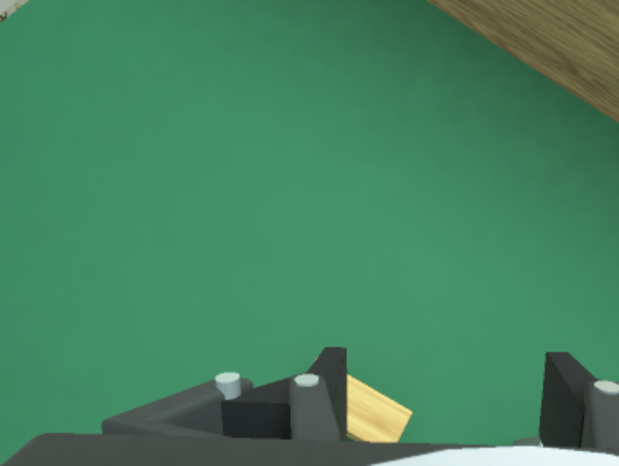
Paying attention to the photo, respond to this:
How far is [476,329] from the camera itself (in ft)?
1.278

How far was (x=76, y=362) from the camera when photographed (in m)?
0.368

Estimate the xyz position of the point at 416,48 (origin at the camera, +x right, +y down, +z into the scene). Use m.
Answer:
(0.093, -0.155, 0.491)

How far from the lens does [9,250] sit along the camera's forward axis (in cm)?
39.7

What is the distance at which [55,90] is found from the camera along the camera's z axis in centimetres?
45.0

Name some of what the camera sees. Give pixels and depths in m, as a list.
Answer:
- block [373,413]: 0.340 m

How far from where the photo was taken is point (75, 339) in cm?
37.4

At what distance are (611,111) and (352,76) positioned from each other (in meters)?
0.224

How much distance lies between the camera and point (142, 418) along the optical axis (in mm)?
96

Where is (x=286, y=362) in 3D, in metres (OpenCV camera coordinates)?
(-0.014, 0.087, 0.373)

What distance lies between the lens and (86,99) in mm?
448

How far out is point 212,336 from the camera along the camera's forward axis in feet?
1.242

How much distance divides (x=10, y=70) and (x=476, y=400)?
1.342ft
